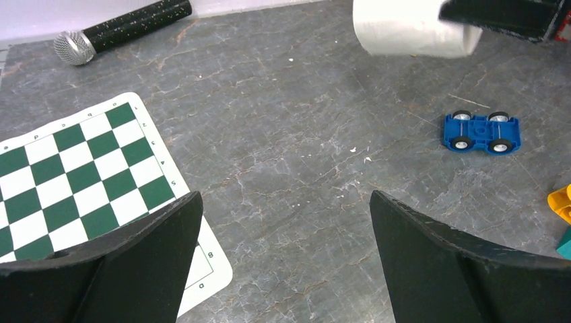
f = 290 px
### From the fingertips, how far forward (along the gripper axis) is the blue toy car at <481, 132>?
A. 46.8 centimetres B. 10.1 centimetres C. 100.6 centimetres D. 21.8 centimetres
D.

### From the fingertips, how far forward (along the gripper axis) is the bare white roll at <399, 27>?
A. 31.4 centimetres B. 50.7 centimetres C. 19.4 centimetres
C.

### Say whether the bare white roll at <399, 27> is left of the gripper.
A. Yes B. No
B.

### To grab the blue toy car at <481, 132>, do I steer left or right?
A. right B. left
A.

